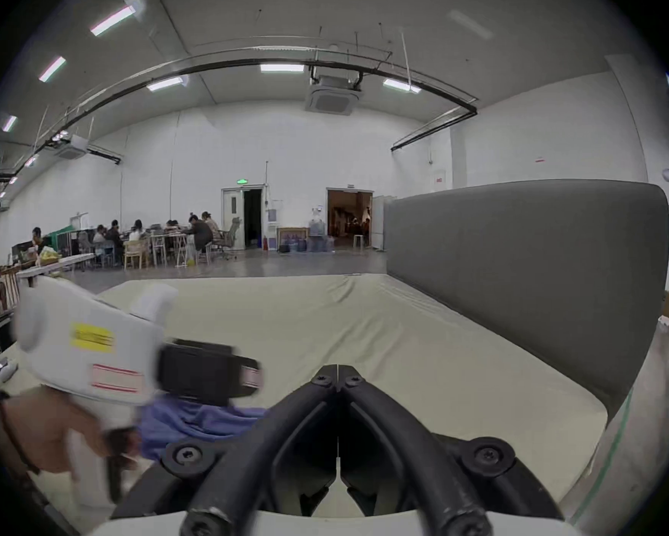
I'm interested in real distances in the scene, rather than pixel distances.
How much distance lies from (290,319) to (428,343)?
0.47 m

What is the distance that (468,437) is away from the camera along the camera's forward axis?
245 millimetres

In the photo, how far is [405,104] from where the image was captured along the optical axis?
5.95m

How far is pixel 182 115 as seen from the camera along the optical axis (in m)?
5.17

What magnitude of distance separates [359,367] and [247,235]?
24.109 ft

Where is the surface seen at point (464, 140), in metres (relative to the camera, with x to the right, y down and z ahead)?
(4.878, -4.854, 6.300)

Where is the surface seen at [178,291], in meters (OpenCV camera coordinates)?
(-0.882, 0.126, 1.015)

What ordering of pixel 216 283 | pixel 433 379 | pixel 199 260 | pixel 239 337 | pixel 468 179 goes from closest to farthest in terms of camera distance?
pixel 433 379
pixel 239 337
pixel 216 283
pixel 199 260
pixel 468 179

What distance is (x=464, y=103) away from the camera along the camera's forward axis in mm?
3327

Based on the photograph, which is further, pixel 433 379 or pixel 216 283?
pixel 216 283

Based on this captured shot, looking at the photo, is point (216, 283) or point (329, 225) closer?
point (216, 283)

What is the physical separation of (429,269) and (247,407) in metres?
0.93

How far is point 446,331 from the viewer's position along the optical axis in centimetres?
64.0

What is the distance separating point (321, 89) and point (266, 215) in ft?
14.05

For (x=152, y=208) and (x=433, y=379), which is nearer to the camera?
(x=433, y=379)

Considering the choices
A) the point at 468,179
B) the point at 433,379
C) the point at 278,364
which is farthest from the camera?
the point at 468,179

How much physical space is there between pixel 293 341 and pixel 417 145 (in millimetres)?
9084

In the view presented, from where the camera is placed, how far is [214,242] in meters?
4.65

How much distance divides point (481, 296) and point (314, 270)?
3.66 metres

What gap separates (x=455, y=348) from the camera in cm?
53.1

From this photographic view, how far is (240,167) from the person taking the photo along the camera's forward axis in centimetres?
617.8

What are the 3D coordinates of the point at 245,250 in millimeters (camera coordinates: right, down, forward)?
(-2956, -592, 6763)

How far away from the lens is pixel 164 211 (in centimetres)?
577.3
